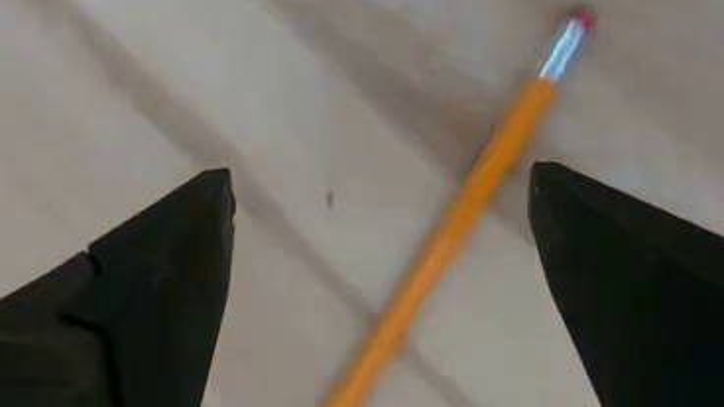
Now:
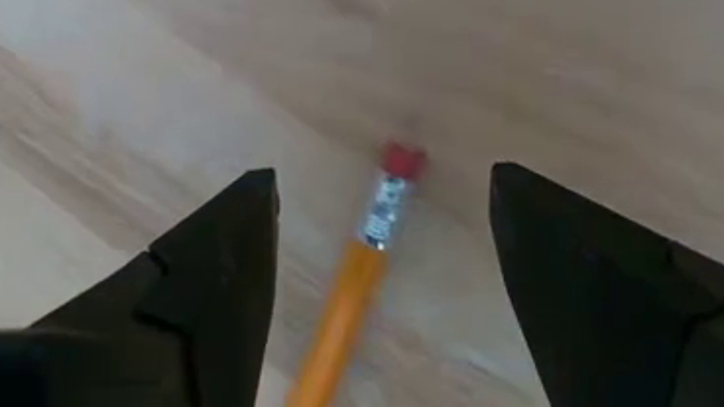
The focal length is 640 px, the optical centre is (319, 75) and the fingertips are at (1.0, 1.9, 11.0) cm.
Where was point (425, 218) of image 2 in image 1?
[589, 73]
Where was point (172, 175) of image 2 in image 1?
[387, 12]
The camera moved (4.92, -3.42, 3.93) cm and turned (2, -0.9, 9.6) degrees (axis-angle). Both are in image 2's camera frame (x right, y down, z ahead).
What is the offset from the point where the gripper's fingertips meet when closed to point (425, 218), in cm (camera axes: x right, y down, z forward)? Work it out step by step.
Match in image 1: (589, 73)
Lens distortion: small
With the camera's turn undone = (589, 73) rotated by (-2, 0.9, -9.6) degrees = (598, 49)
Disparity in x = 598 - 425 = 173 px
Pixels from centre = 598 - 319 = 279 px
Depth = (focal length * move right - pixels from centre * move ahead) / disparity = (640 * 4.92 - 279 * 3.93) / 173 = (3148.8 - 1096.47) / 173 = 2052.33 / 173 = 11.9 cm
Right of the camera = (x - centre x) * depth / focal length = (425 - 319) * 11.9 / 640 = 2.0 cm
Down from the camera = (y - centre y) * depth / focal length = (218 - 75) * 11.9 / 640 = 2.7 cm
From the fingertips = (right, down, depth) - fingertips = (2.0, 2.7, 11.9) - (1.0, 1.9, 11.0) = (1.0, 0.8, 0.9) cm
Would closing now pinch that exact spot? maybe
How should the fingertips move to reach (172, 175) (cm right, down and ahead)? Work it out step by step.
Match in image 1: (387, 12)
Lens distortion: small
With the camera's turn undone = (387, 12) rotated by (-2, 0.9, -9.6) degrees = (387, 23)
Disparity in x = 387 - 172 = 215 px
Pixels from centre = 387 - 319 = 68 px
Depth = (focal length * move right - pixels from centre * move ahead) / disparity = (640 * 4.92 - 68 * 3.93) / 215 = (3148.8 - 267.24) / 215 = 2881.56 / 215 = 13.4 cm
Right of the camera = (x - centre x) * depth / focal length = (172 - 319) * 13.4 / 640 = -3.1 cm
Down from the camera = (y - centre y) * depth / focal length = (175 - 75) * 13.4 / 640 = 2.1 cm
From the fingertips = (right, down, depth) - fingertips = (-3.1, 2.1, 13.4) - (1.0, 1.9, 11.0) = (-4.1, 0.2, 2.4) cm
Would closing now pinch that exact spot? no
